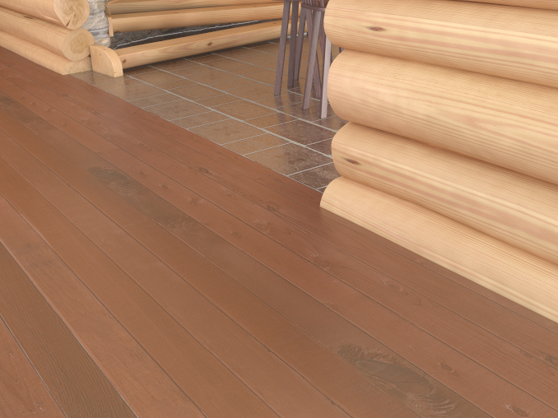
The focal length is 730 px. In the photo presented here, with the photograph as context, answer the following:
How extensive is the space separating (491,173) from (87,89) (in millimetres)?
4736

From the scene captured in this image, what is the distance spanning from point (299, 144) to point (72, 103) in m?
2.47

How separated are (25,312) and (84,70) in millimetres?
4996

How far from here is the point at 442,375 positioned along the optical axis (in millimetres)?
2695

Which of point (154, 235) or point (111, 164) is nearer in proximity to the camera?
point (154, 235)

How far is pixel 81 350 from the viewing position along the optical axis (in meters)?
2.92

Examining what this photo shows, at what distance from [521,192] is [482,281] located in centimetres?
44

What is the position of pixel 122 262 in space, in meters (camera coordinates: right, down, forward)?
(-0.78, 0.26, 3.61)

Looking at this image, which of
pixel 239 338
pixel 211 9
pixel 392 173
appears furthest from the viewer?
pixel 211 9

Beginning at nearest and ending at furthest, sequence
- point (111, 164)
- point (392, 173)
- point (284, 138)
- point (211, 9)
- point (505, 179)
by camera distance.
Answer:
1. point (505, 179)
2. point (392, 173)
3. point (111, 164)
4. point (284, 138)
5. point (211, 9)

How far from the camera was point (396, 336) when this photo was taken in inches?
116

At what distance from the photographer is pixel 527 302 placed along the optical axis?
10.1 ft

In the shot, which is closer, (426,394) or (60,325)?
(426,394)

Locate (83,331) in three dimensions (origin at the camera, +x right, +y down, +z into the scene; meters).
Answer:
(-0.82, 0.51, 3.05)

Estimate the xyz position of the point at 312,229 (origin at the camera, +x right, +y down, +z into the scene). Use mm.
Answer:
(175, 109, 3861)

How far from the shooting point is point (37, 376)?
278 centimetres

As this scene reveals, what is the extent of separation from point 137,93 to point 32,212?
107 inches

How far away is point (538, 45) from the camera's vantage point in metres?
2.80

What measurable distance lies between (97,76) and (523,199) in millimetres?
5382

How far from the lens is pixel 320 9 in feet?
17.7

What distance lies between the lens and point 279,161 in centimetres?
485

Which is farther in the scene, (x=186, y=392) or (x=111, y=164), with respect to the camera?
(x=111, y=164)

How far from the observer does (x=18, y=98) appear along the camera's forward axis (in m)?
6.76
